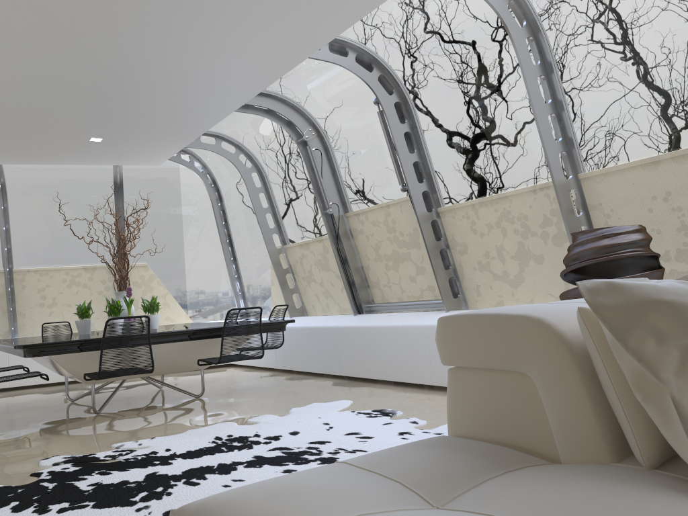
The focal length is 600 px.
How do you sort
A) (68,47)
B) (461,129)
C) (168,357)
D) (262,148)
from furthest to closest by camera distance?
1. (262,148)
2. (168,357)
3. (461,129)
4. (68,47)

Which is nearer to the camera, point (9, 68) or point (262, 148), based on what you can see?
point (9, 68)

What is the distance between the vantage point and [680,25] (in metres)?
3.76

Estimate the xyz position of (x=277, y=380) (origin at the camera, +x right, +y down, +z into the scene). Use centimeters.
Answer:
(-81, 149, 726)

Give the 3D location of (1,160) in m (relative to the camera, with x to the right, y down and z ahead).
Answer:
(-4.13, -1.18, 7.17)

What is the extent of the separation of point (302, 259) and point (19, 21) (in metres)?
4.69

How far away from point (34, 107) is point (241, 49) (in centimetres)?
226

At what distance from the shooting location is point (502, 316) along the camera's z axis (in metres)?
1.72

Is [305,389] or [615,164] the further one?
[305,389]

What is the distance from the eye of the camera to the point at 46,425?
5.33m

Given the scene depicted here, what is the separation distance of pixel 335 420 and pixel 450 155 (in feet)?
8.66

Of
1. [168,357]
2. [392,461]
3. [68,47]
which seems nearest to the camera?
[392,461]

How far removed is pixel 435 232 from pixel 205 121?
8.79 ft

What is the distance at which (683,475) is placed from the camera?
4.37 ft

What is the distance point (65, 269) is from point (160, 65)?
5.17 metres

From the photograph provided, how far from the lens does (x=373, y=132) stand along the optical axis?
247 inches

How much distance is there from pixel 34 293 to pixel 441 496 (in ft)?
29.0

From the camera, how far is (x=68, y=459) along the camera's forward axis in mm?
3916

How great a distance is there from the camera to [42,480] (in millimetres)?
3450

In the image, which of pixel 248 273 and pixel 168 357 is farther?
pixel 248 273

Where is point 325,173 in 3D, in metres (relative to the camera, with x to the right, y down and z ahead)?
(-0.21, -0.98, 6.91)

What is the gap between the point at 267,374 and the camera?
7.98 metres

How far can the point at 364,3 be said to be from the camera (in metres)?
4.03
